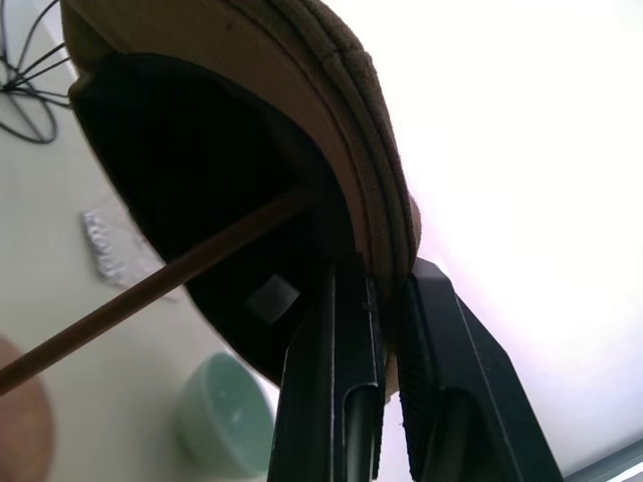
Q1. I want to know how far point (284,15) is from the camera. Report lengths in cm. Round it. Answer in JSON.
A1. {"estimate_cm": 7}

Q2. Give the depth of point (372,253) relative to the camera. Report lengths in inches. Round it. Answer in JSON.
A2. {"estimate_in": 3}

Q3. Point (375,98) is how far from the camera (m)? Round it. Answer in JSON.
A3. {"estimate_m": 0.07}

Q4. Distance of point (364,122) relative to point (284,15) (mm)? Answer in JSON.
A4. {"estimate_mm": 22}

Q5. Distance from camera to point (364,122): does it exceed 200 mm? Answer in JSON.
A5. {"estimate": false}

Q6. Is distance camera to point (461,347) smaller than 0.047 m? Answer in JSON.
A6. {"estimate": false}

